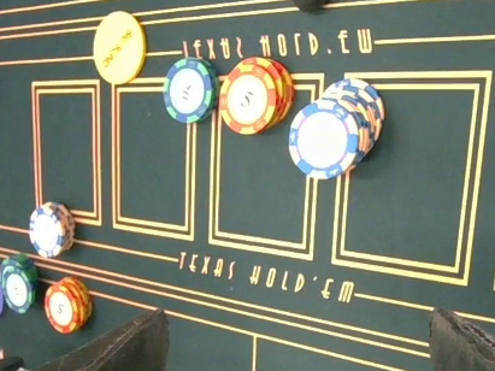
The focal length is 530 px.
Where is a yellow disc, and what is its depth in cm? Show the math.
Position in the image: (118, 47)
Opposite edges: (119, 11), (119, 83)
Size in the image = 83 - 11 = 72 px
Real size: about 4.8 cm
Depth = focal length * real size / size in the image = 530 * 4.8 / 72 = 35.3 cm
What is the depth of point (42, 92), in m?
0.411
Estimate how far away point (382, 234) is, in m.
0.292
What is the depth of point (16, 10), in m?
0.413
